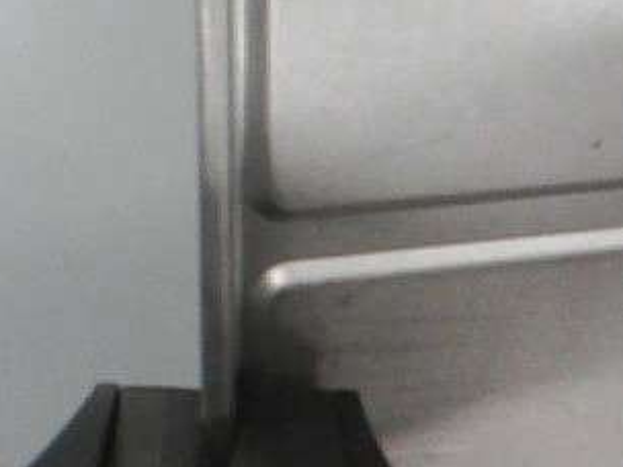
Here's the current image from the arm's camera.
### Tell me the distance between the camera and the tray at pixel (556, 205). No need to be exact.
Around 113 mm.

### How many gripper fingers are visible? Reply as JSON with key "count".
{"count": 2}

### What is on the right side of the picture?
It is a grey, metallic-looking object with recessed sections, like a compartment tray.

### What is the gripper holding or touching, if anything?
Apparently the grey object's raised rim

